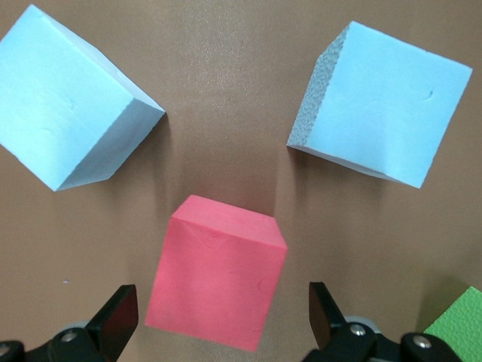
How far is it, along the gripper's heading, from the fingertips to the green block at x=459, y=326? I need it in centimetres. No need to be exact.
The forward offset of the green block at x=459, y=326 from the gripper's fingertips along the tool axis is 3 cm.
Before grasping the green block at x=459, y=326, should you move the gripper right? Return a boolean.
True
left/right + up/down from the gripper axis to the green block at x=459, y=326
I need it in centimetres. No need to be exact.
Aligning the claw with the green block at x=459, y=326 in the tool frame takes 16 cm right and 4 cm down.
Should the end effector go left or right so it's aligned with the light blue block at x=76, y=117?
To line up with the light blue block at x=76, y=117, the gripper must shift left.
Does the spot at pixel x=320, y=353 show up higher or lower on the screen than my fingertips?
The spot at pixel x=320, y=353 is lower in the picture.
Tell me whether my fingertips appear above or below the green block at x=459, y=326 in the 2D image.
The fingertips appear above the green block at x=459, y=326 in the 2D image.
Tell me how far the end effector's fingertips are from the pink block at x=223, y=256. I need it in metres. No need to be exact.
The distance from the fingertips to the pink block at x=223, y=256 is 0.03 m.
